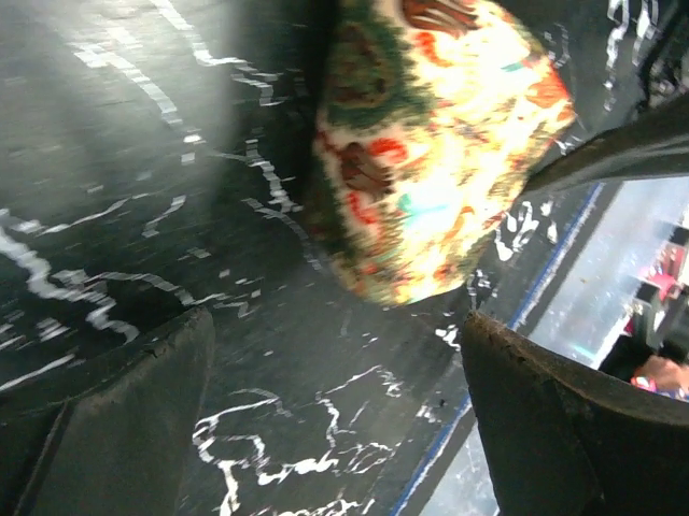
**Is it point x=96, y=329 or point x=524, y=253 that's closer to the camera?
[A] point x=96, y=329
[B] point x=524, y=253**
[A] point x=96, y=329

**Point x=395, y=81 and point x=191, y=330: which is further from the camera?
[A] point x=191, y=330
[B] point x=395, y=81**
[A] point x=191, y=330

**How far away from the viewer does point x=464, y=182 sit?
[A] 7.5 inches
[B] 4.6 inches**
[B] 4.6 inches

